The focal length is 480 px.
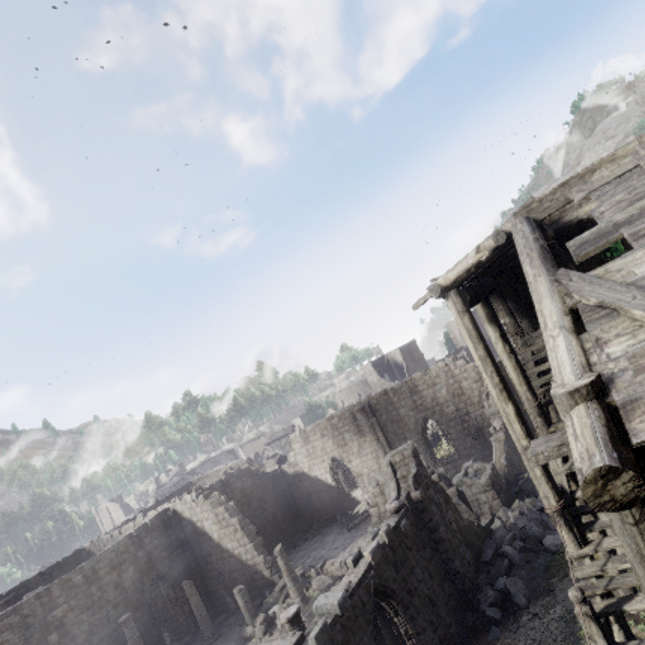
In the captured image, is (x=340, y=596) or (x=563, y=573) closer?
(x=340, y=596)

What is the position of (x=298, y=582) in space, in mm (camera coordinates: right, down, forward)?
(-941, 12159, 24060)

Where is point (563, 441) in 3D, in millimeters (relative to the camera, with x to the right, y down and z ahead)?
(2670, 1299, 5158)

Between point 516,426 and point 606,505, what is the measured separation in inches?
236

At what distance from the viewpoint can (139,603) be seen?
2863cm

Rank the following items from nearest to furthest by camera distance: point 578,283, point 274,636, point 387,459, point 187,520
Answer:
1. point 578,283
2. point 387,459
3. point 274,636
4. point 187,520

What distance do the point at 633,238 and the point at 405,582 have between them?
11.8m

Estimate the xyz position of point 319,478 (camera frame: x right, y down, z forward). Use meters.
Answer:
(0.04, 11.74, 37.96)

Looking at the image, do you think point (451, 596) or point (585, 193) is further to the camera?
point (451, 596)

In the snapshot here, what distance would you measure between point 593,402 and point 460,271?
5.80m

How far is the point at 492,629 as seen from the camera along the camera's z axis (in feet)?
48.5

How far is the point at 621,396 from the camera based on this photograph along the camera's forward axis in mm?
4832

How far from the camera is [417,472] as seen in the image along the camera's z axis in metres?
16.8

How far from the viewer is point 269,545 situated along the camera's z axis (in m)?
36.5

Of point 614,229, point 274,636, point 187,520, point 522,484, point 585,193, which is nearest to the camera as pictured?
point 614,229

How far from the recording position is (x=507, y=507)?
68.4ft

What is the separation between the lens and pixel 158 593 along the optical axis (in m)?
30.9

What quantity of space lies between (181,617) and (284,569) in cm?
1034

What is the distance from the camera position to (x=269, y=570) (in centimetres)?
2855

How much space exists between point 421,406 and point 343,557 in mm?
10550

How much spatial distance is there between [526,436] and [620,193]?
5.37 m

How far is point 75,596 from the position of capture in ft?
87.5

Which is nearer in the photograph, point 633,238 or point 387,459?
point 633,238
